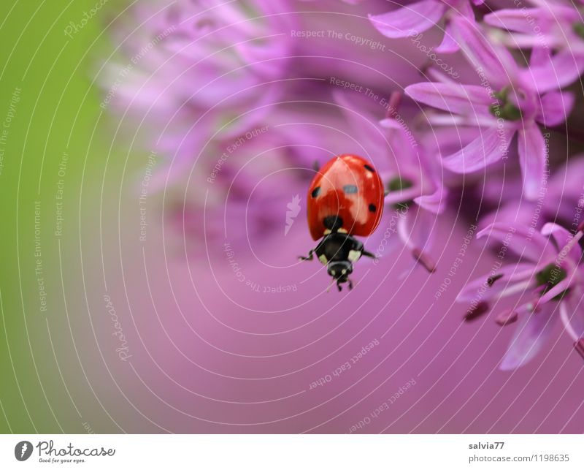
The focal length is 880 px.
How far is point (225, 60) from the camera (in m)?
0.060
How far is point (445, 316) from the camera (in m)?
0.063
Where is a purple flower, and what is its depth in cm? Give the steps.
Location: (501, 105)
Edges: (453, 20), (545, 145)
Apparent span = √((545 - 453)² + (145 - 20)²) = 155 px
Real span ≈ 1.1 cm
Depth = focal length × real span / apparent span = 880 × 1.1 / 155 = 6.2 cm
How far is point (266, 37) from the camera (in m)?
0.060
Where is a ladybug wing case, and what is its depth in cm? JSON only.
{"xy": [345, 198], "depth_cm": 5.7}
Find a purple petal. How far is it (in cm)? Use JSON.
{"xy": [452, 97], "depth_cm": 6.1}
